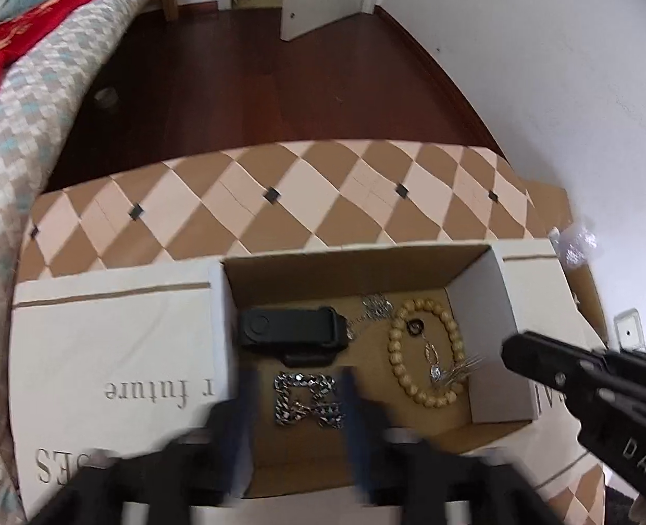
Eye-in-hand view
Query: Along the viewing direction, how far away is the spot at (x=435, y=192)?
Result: 30.5 centimeters or so.
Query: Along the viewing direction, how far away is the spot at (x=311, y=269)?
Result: 18.8 centimeters or so.
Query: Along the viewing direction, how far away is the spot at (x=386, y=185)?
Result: 29.6 centimeters or so.
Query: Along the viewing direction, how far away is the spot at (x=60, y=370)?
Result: 17.5 centimeters or so.
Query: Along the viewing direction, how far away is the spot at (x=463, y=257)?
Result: 21.0 centimeters or so.
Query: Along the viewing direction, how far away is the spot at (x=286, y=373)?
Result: 20.5 centimeters or so.
